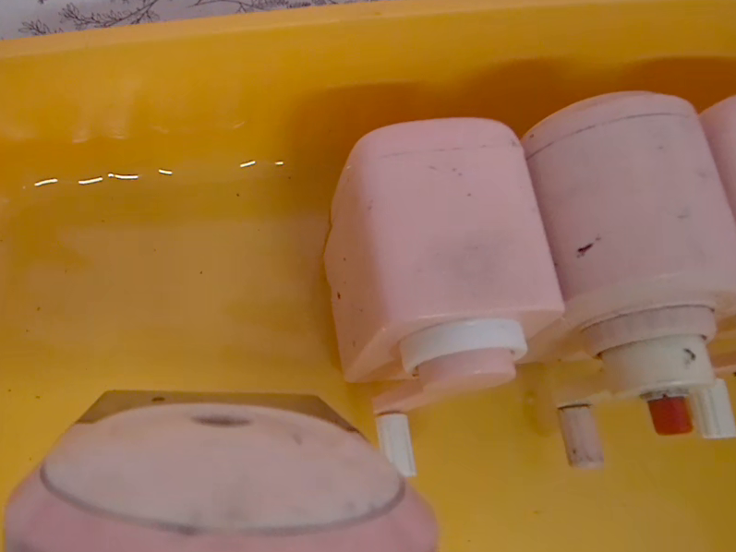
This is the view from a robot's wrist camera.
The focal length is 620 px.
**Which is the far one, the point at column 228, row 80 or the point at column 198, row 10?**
The point at column 198, row 10.

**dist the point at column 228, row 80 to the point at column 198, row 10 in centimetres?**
Approximately 9.0 centimetres.

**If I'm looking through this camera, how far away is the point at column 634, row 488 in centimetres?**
Approximately 27.1 centimetres.

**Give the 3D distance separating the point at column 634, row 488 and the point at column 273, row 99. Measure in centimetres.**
Approximately 19.6 centimetres.

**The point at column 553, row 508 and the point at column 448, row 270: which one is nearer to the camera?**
The point at column 448, row 270.

